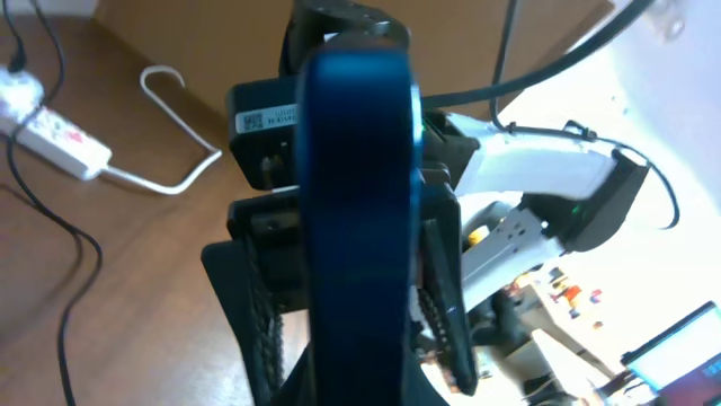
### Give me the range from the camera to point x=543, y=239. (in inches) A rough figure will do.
17in, roughly.

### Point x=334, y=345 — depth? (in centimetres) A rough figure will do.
Depth: 6cm.

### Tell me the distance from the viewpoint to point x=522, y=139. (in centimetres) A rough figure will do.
32cm or so.

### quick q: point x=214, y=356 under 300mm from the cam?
No

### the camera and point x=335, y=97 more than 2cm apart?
Yes

